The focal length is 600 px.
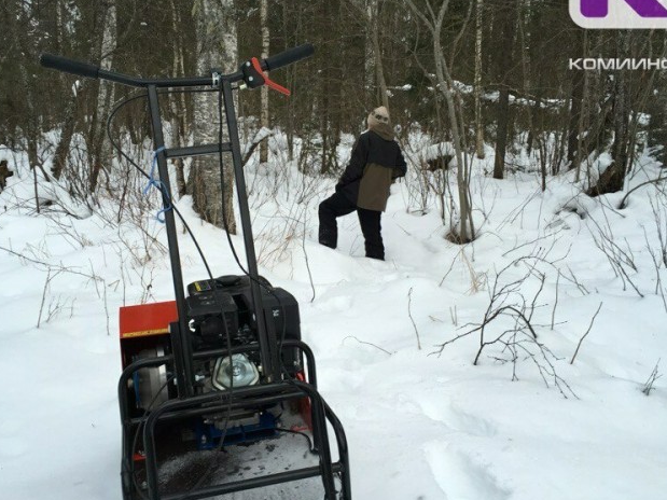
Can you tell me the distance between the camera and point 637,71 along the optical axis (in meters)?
7.77

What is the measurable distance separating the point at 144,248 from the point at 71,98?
5637 millimetres

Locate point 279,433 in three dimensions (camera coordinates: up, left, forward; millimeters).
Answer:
(-734, 217, 2417)

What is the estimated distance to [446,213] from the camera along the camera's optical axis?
7.53 metres

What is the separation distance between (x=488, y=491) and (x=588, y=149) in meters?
7.42

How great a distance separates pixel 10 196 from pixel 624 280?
8.17 metres

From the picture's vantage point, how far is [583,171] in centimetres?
821

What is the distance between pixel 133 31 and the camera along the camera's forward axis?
1061cm

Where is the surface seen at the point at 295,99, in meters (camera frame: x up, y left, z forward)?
(3.58, 0.91, 14.29)

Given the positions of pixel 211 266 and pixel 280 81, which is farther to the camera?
pixel 280 81

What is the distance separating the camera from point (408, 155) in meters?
7.79

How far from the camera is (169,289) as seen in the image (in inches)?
184

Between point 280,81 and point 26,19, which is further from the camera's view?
point 280,81

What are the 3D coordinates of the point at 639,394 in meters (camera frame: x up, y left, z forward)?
(-0.68, -1.44, 2.90)

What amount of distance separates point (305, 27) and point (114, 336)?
12.1m

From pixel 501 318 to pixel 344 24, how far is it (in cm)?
1098

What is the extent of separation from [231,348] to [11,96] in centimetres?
1132

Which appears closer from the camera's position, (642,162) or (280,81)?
(642,162)

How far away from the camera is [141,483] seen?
211cm

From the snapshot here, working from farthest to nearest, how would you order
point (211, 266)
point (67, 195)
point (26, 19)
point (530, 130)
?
1. point (530, 130)
2. point (26, 19)
3. point (67, 195)
4. point (211, 266)

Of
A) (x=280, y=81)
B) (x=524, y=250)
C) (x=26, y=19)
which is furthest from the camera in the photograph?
(x=280, y=81)

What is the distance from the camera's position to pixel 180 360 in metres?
2.05

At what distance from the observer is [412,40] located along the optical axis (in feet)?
39.2
